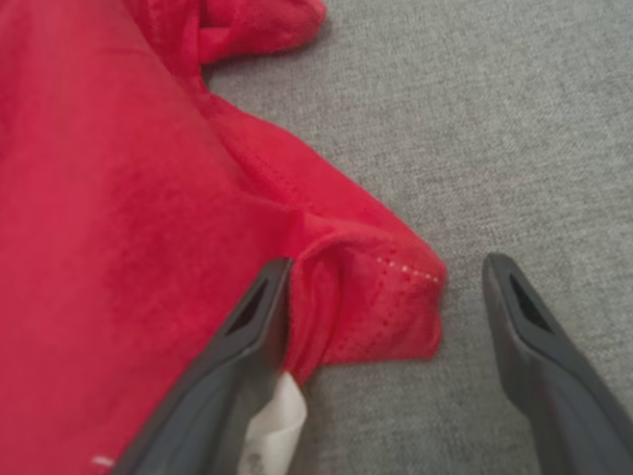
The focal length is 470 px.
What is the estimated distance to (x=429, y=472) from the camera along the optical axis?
3.28 inches

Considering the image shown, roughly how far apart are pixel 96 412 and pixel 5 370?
0.083 feet

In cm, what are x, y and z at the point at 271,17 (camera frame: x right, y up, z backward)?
(-1.3, 6.3, -13.6)

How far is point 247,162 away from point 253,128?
12 millimetres

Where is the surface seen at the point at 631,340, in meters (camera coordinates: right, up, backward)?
(0.059, -0.020, -0.080)

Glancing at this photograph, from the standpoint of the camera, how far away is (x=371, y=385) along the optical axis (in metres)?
0.094

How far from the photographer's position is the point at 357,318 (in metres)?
0.095

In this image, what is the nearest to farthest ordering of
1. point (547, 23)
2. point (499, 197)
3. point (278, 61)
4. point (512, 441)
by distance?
point (512, 441)
point (499, 197)
point (547, 23)
point (278, 61)

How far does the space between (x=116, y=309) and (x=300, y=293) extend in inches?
1.38

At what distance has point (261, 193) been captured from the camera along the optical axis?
0.377 ft

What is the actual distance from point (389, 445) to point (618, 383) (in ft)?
0.144

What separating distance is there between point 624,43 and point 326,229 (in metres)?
0.095

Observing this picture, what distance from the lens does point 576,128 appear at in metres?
0.104

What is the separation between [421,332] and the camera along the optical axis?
92mm

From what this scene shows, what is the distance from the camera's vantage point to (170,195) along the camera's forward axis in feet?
0.338

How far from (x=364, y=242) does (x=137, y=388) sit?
2.00 inches

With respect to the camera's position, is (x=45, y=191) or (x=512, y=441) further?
(x=45, y=191)

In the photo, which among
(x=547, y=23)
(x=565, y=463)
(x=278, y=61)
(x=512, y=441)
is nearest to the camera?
(x=565, y=463)

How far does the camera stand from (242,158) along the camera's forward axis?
0.396 ft

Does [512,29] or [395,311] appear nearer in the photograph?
[395,311]

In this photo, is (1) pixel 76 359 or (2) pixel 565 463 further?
(1) pixel 76 359

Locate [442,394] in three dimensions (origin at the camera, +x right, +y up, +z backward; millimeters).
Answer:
(24, -30, -88)

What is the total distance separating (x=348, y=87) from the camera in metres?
0.135
